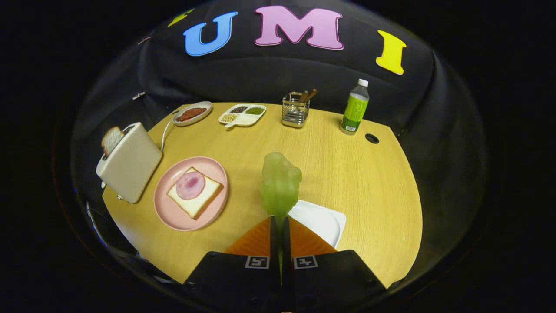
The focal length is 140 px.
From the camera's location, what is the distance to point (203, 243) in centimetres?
20.4

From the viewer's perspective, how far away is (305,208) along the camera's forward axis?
0.255 metres

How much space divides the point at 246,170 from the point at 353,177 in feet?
0.859

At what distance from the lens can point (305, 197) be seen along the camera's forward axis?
0.931 feet

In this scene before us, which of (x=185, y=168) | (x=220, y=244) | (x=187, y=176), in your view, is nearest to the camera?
(x=220, y=244)

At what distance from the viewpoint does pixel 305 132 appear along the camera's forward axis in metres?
0.445

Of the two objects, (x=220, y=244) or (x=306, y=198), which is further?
(x=306, y=198)

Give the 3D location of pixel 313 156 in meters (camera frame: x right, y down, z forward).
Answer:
(0.082, -0.017, 0.366)

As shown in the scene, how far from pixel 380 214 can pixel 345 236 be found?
0.341 feet

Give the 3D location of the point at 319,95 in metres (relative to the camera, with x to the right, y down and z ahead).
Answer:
(0.167, -0.343, 0.562)

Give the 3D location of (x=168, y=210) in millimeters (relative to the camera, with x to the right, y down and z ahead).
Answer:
(-266, 129, 235)

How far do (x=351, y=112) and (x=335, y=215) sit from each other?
0.339 metres

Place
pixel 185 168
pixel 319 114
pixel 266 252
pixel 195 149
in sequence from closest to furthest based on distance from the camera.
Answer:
pixel 266 252
pixel 185 168
pixel 195 149
pixel 319 114

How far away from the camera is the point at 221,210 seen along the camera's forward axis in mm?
248

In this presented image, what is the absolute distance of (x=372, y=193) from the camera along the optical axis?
10.95 inches

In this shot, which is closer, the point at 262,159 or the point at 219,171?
the point at 219,171

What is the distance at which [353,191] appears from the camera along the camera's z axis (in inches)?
11.26

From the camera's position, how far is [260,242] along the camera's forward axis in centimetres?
9.3

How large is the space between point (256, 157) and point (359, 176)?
0.886 ft

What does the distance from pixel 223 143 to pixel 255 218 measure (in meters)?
0.284

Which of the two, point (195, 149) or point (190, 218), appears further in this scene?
point (195, 149)

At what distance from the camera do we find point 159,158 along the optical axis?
341 mm

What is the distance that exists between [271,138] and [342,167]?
224 millimetres
